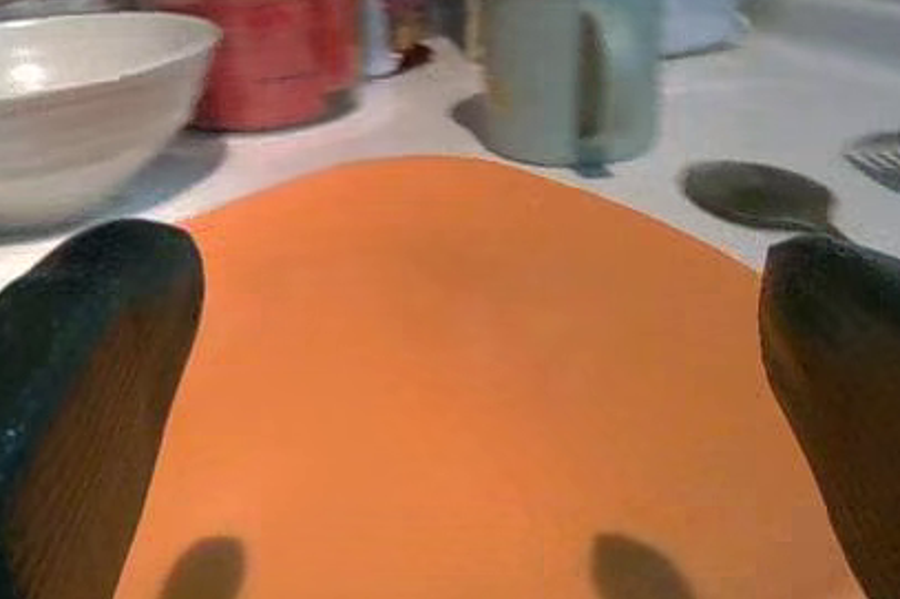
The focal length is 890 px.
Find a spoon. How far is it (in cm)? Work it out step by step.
Location: (744, 193)
Edges: (683, 185), (831, 206)
Size in the image = √((831 - 683)² + (206 - 185)²) = 149 px
True size ≈ 5.4 cm
Depth = focal length × true size / size in the image = 890 × 5.4 / 149 = 32.3 cm
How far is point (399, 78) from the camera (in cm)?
55.7
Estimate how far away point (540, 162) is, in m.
0.39
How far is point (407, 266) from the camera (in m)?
0.29
